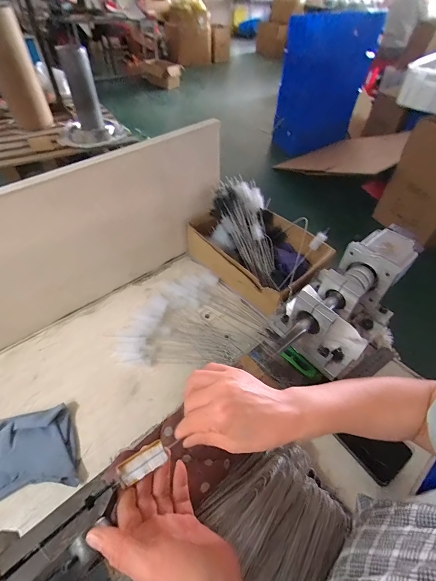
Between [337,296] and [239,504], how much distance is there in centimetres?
31.6

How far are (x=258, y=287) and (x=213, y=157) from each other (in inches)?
11.47

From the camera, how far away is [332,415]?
0.971ft

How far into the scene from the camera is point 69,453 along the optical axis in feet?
1.419

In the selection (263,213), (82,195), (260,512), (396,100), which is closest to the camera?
(260,512)

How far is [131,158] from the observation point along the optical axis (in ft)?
1.802

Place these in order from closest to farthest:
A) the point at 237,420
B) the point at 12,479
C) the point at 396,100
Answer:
the point at 237,420 → the point at 12,479 → the point at 396,100

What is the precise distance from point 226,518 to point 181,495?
0.316 feet

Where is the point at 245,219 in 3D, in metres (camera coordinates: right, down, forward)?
(0.063, -0.161, 0.663)

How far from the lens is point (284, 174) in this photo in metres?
2.367

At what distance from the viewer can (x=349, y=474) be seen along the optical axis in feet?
1.397

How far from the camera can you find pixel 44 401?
1.616 feet

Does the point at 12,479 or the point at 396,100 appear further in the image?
the point at 396,100

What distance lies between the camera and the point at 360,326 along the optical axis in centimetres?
51.2

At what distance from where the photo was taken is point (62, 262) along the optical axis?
560 millimetres

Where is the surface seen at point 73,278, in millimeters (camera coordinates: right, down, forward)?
(-287, -23, 584)

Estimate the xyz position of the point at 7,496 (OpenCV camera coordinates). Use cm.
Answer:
(-28.9, 28.3, 40.3)

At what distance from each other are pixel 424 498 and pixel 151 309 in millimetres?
480

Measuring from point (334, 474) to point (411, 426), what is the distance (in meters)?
0.163

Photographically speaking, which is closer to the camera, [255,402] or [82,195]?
[255,402]

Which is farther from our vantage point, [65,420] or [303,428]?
[65,420]

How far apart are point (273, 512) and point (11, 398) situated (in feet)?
1.476

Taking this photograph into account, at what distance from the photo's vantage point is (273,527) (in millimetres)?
365
